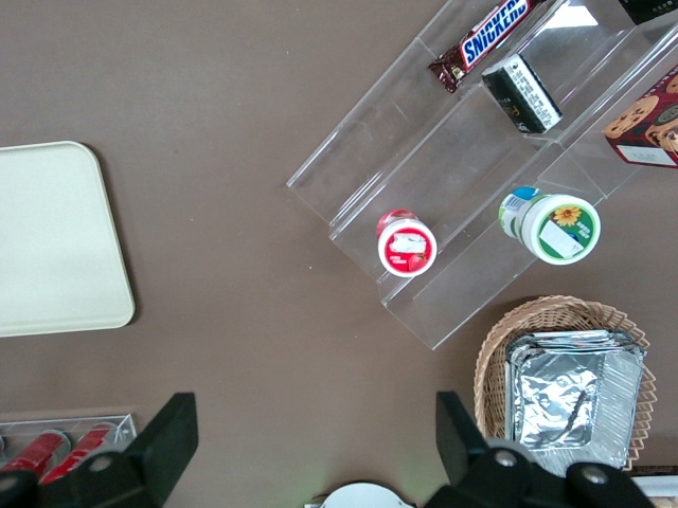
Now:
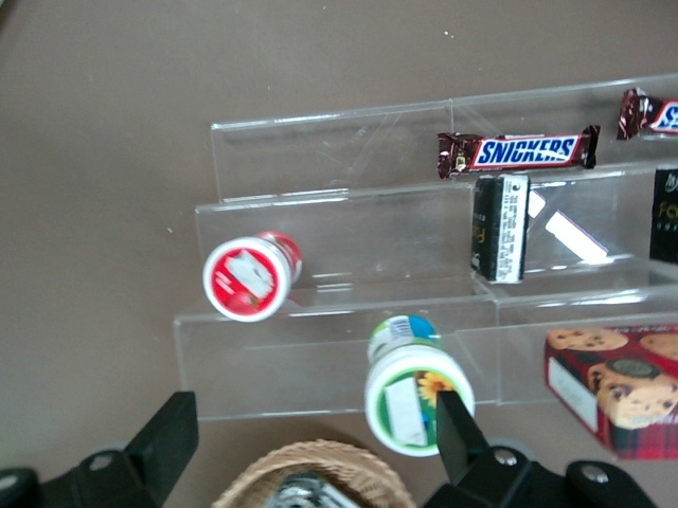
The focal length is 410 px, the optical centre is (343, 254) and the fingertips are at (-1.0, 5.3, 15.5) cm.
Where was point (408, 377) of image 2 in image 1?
[547, 221]
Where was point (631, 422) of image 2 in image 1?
out of view
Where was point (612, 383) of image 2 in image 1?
[665, 132]
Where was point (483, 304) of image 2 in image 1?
[550, 149]
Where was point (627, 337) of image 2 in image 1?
[656, 94]
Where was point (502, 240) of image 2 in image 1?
[531, 103]
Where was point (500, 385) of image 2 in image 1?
[597, 186]
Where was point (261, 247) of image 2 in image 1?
[400, 225]
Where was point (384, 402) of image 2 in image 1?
[544, 245]
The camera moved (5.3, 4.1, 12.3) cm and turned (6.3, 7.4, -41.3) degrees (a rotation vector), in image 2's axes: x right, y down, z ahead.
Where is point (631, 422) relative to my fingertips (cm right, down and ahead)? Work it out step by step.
In image 1: out of view, so can't triangulate
Depth by eye ≈ 20.4 cm
Right of the camera ≈ 14.5 cm
Down from the camera ≈ 8.5 cm
From the fingertips = (right, down, depth) - fingertips = (14.5, 8.5, 20.4) - (-1.0, 5.3, 15.5) = (15.5, 3.2, 4.9) cm
Between the fingers? no
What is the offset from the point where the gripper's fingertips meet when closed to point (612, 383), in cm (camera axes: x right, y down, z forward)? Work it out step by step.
In image 1: (665, 132)
Lens distortion: small
Without the rotation = (665, 132) rotated by (-6.3, -7.4, 41.3) degrees = (577, 387)
Shift in x = 577 - 612 = -35 px
Pixels from centre = 577 - 343 = 234 px
Depth = (focal length · move right - pixels from centre · move ahead) / shift = (410 · 5.3 - 234 · 12.3) / (-35) = (2173 - 2878.2) / (-35) = -705.2 / (-35) = 20.1 cm
Right of the camera ≈ 13.4 cm
Down from the camera ≈ 6.4 cm
From the fingertips = (right, down, depth) - fingertips = (13.4, 6.4, 20.1) - (-1.0, 5.3, 15.5) = (14.4, 1.1, 4.6) cm
Between the fingers? no
